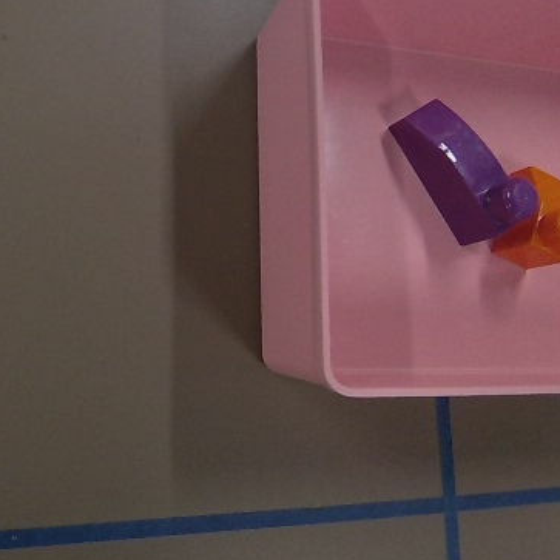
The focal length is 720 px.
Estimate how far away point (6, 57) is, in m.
0.417
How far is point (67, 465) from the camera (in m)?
0.395
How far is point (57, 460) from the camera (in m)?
0.394
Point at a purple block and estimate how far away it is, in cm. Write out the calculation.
Position in the image: (480, 202)
Opposite edges: (427, 104), (505, 230)
Size in the image = sqrt((505 - 427)^2 + (230 - 104)^2) = 148 px
Actual size: about 9.4 cm
Distance = focal length * actual size / size in the image = 720 * 9.4 / 148 = 45.7 cm
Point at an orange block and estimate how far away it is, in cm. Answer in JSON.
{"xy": [542, 241], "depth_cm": 45.0}
